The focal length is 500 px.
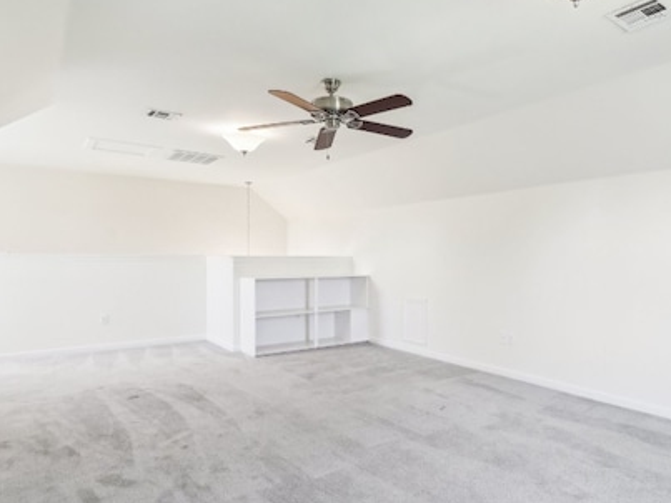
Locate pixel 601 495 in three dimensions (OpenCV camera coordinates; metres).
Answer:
(1.54, 1.41, 2.71)

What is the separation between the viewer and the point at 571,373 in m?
4.74

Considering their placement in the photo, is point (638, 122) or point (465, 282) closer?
point (638, 122)

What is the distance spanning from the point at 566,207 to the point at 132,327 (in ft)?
20.6

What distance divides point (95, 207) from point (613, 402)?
25.0 ft

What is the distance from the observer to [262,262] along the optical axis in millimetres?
7433

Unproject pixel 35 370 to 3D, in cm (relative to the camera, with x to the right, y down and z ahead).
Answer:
(-350, 141, 635)

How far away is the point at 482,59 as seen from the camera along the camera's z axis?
10.4ft

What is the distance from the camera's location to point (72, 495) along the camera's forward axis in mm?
3052

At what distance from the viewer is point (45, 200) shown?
7.89m

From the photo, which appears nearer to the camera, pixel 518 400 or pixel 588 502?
pixel 588 502

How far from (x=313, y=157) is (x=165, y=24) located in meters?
3.70

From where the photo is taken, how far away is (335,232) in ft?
27.9

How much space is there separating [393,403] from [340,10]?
333cm

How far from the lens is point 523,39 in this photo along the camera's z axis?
285 centimetres

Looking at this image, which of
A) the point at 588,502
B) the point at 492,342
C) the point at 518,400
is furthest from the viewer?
the point at 492,342

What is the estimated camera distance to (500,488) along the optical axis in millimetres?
2859

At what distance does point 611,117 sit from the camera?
147 inches

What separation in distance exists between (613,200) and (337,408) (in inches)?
126

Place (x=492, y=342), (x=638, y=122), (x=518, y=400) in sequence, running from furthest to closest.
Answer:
(x=492, y=342), (x=518, y=400), (x=638, y=122)

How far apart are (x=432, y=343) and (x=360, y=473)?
3516mm

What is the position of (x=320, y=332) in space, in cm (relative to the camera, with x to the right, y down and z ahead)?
(-20, 126, 783)

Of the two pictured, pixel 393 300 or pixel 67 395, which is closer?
pixel 67 395
